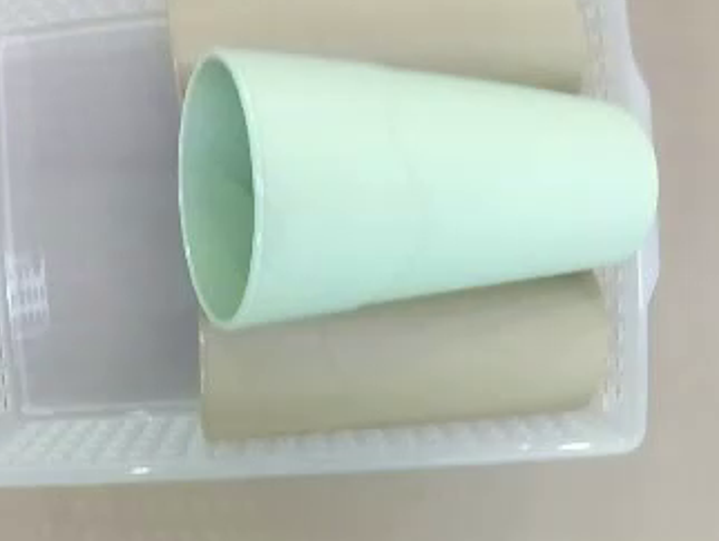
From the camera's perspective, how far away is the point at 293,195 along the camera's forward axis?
214 millimetres

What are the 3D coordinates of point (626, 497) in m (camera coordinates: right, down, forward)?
(0.138, 0.112, 0.387)

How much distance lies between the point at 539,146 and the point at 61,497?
0.276m

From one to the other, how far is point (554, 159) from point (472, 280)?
50 mm

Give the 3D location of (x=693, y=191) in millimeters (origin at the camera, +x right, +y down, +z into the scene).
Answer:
(167, -42, 381)

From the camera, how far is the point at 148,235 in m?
0.365

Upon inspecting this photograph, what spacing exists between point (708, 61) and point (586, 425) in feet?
0.649

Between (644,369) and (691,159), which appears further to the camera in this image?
(691,159)

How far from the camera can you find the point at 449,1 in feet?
0.979

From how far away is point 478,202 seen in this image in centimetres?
24.8

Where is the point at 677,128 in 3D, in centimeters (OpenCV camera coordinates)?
(15.8, -7.3, 38.0)

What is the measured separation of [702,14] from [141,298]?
31.3cm

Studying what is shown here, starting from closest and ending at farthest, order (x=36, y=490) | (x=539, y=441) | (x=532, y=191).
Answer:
(x=532, y=191), (x=539, y=441), (x=36, y=490)

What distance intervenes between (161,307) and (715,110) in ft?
0.953

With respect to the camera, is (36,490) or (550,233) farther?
(36,490)

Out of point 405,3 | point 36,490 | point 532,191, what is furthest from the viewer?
point 36,490

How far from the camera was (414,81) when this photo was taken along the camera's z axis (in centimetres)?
25.4

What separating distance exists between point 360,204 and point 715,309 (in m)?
0.243

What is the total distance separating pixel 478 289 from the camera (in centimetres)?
30.5

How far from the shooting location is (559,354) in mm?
309

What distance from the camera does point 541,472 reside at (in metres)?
0.383

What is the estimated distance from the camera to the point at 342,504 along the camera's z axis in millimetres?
377

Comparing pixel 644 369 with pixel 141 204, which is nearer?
pixel 644 369
